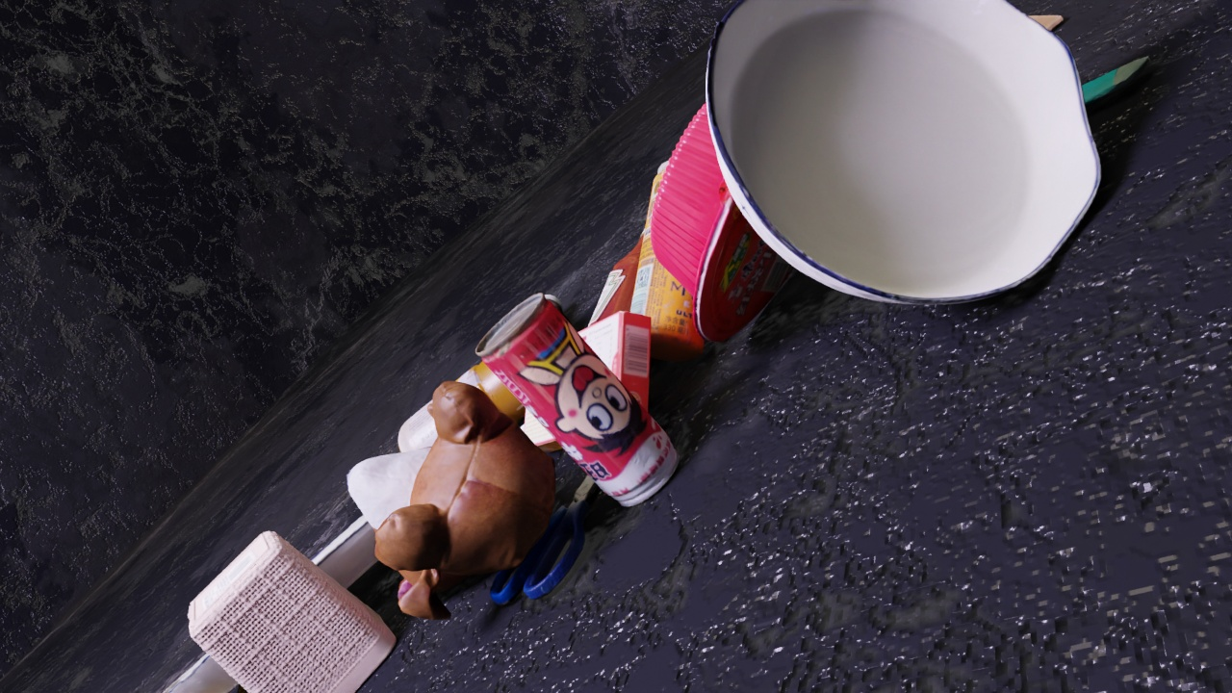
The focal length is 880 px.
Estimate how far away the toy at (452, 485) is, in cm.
58.1
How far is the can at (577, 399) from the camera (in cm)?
53.2
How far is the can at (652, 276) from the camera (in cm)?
66.3
